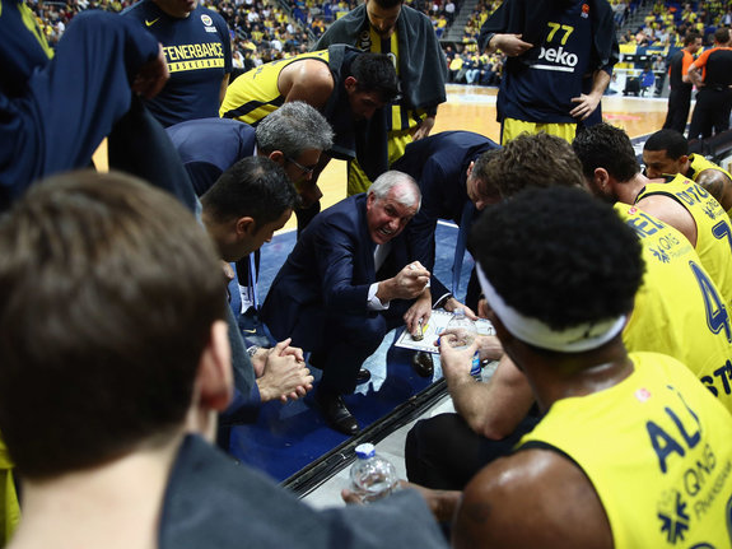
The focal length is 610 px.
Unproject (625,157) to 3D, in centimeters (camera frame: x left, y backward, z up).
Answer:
(-113, -267, 51)

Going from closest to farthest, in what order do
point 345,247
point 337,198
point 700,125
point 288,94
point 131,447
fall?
point 131,447, point 345,247, point 288,94, point 337,198, point 700,125

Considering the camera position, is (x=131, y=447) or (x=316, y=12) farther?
(x=316, y=12)

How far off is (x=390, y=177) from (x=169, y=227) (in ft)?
7.48

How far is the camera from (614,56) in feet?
13.6

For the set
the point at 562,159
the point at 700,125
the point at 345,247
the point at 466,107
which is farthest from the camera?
the point at 466,107

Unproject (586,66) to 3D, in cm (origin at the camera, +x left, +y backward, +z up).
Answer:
(-147, -409, 139)

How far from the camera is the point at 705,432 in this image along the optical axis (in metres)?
1.12

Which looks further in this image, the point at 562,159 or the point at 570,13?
the point at 570,13

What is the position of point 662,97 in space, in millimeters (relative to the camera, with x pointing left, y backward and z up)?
(-8350, -17246, 4982)

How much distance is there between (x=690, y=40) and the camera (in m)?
9.30

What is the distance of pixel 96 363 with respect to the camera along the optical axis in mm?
564

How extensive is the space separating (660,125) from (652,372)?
39.8 ft

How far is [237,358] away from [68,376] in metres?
1.04

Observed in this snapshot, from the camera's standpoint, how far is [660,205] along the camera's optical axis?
8.05 ft

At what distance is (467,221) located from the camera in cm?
371

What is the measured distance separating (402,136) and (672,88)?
22.8 feet

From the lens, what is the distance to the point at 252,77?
3572 mm

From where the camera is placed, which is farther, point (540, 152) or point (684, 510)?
point (540, 152)

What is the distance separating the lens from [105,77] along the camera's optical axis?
1111 millimetres

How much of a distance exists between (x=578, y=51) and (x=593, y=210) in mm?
3304

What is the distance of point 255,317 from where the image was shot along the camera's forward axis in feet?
12.4

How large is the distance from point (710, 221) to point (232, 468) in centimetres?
235
